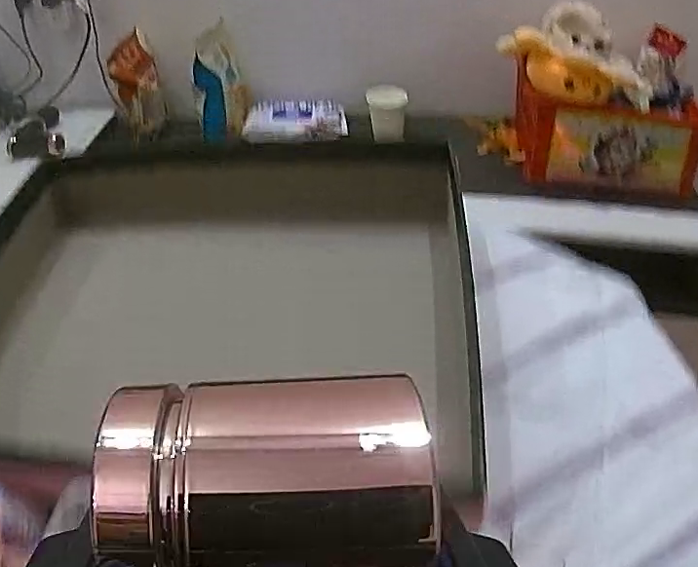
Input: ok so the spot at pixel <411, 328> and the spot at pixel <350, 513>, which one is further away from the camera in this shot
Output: the spot at pixel <411, 328>
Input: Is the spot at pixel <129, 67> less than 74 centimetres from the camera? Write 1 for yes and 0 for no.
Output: 0
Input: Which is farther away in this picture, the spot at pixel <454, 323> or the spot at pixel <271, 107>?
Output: the spot at pixel <271, 107>
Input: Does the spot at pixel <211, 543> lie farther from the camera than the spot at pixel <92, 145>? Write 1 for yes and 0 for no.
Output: 0
